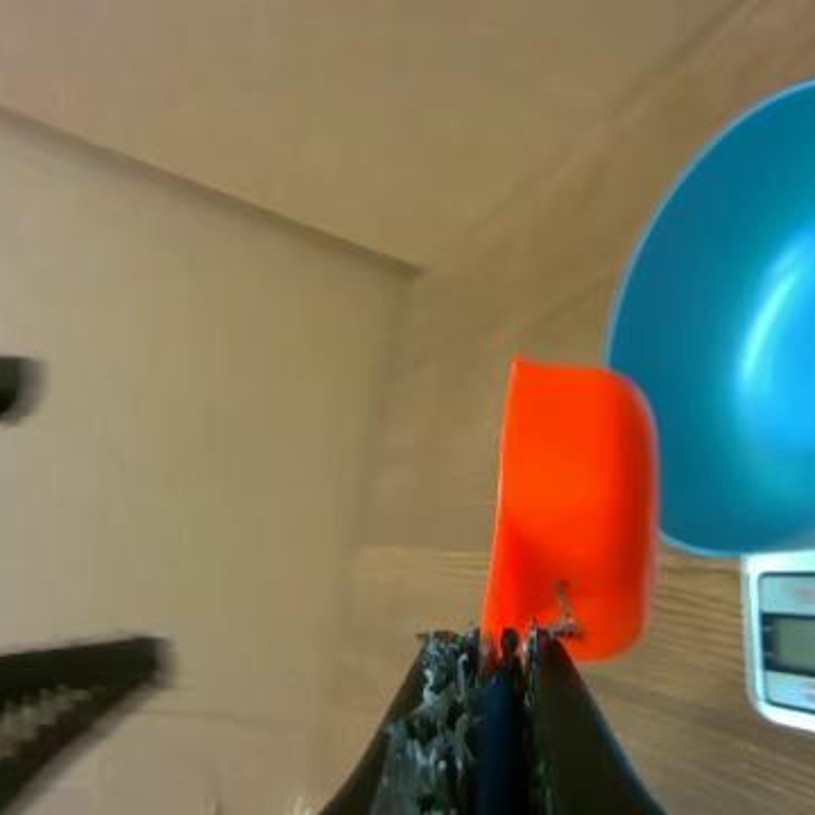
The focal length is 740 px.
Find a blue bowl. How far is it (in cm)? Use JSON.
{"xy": [798, 297], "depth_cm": 31.8}
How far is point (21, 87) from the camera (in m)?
0.714
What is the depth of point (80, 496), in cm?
85.8
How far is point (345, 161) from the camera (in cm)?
75.0
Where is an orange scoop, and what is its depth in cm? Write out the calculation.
Location: (580, 460)
Edge pixels: (567, 602), (593, 370)
Size in pixels = √((593 - 567)² + (602 - 370)²) = 233 px
Real size ≈ 4.2 cm
Distance from the camera = focal length × real size / size in pixels = 740 × 4.2 / 233 = 13.3 cm
